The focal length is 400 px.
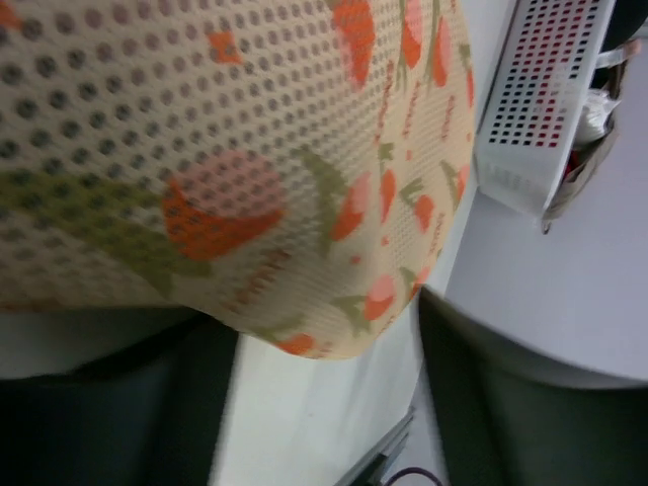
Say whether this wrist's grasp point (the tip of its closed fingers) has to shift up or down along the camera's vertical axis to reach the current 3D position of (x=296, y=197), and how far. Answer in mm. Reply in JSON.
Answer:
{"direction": "up", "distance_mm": 28}

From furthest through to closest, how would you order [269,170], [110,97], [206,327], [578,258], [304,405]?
[578,258]
[304,405]
[206,327]
[269,170]
[110,97]

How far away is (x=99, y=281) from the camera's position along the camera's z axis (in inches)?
2.54

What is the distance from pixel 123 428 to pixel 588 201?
0.75 metres

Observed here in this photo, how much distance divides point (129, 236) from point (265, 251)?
28mm

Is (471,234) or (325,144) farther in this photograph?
(471,234)

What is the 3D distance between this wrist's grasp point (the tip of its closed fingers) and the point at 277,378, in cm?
7.5

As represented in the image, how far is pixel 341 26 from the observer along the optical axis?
0.07 metres

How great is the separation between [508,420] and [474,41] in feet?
1.27

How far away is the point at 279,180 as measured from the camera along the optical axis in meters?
0.07

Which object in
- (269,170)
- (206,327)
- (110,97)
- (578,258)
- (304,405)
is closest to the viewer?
(110,97)

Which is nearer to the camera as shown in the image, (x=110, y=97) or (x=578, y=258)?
(x=110, y=97)

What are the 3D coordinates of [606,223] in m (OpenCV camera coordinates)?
(0.447, -0.035, 0.633)

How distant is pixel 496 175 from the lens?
0.53 metres

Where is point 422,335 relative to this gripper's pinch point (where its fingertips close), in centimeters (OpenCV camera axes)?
(3.3, 1.2, -1.4)

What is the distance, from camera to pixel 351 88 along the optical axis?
0.266 ft

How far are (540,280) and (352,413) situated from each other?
1.504ft

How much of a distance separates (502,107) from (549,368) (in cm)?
49.1

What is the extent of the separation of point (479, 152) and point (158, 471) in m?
0.51

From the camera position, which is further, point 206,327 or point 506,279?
point 506,279

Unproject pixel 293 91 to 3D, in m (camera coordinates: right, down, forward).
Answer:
(-0.007, -0.027, 0.071)

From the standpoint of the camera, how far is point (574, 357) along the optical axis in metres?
0.62

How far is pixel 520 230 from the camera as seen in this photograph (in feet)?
2.22

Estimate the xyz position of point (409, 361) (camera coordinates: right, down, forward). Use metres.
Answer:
(0.106, 0.156, 0.528)

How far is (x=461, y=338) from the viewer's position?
95mm

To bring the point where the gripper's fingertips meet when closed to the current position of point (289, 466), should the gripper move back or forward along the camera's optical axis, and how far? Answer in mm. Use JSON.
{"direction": "forward", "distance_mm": 97}

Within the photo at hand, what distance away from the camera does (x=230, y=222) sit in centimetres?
7.2
